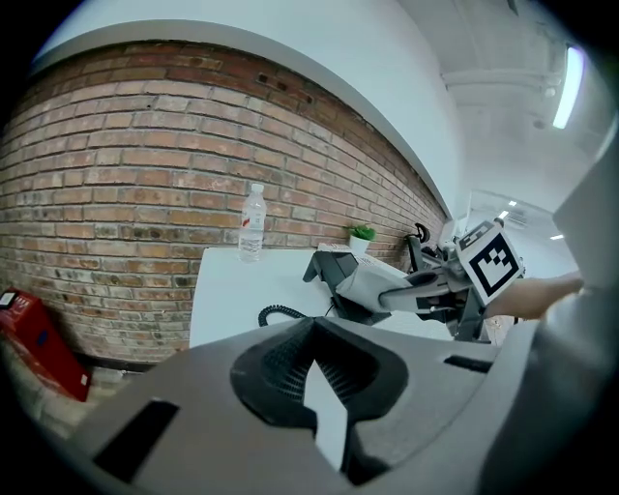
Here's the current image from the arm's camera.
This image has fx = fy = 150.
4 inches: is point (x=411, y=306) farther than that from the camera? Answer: Yep.
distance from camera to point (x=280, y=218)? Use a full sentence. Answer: Seen from the camera, point (x=280, y=218) lies at a depth of 55.9 centimeters.
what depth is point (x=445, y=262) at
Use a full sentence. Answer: The camera sees point (x=445, y=262) at a depth of 16.8 centimeters.
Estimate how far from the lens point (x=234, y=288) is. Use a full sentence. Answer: The camera sees point (x=234, y=288) at a depth of 29.2 centimeters.
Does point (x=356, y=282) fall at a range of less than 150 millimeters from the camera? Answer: Nope.
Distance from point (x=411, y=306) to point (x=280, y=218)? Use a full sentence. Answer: The actual distance between point (x=280, y=218) and point (x=411, y=306) is close to 50.6 centimeters.
